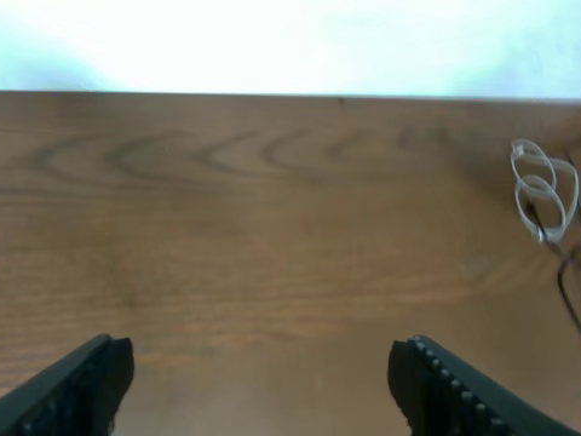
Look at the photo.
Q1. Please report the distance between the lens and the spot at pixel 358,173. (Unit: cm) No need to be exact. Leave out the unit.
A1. 60

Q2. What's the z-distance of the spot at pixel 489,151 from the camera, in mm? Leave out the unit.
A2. 732

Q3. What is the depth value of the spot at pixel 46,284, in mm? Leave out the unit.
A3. 390

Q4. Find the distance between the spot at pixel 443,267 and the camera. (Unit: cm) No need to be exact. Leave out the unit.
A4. 59

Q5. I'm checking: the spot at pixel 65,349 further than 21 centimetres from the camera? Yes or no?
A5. yes

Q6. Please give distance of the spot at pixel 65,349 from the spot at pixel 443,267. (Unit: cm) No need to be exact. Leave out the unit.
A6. 50

